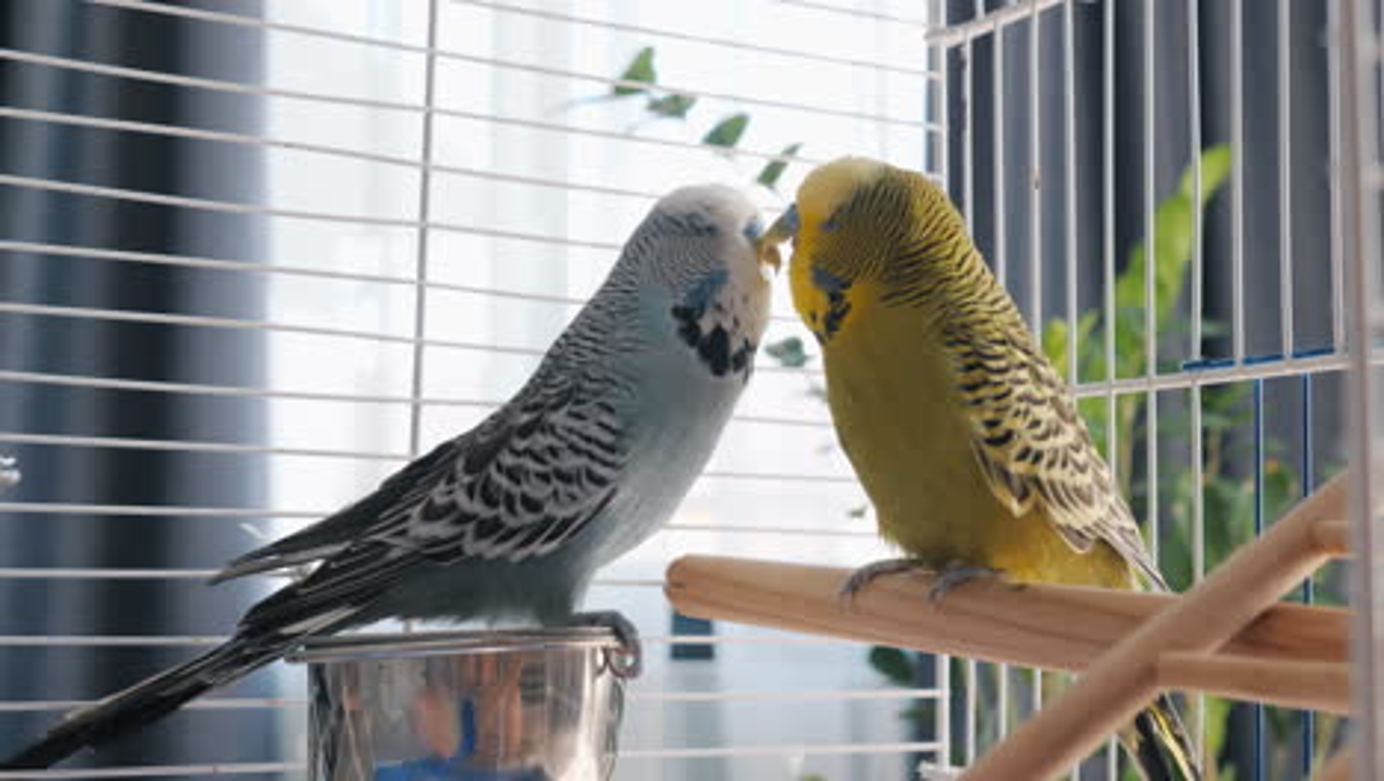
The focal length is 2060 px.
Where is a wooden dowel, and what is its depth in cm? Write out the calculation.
Pixel: (971, 616)
Endpoints: (669, 593), (1344, 646)
Size in pixels = sqrt((1344 - 669)**2 + (646 - 593)**2) = 677 px
Real size ~ 15.5 cm
Distance = focal length * real size / size in pixels = 2060 * 15.5 / 677 = 47.2 cm
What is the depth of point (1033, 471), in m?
0.512
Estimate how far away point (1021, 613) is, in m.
0.455
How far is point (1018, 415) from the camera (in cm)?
51.5
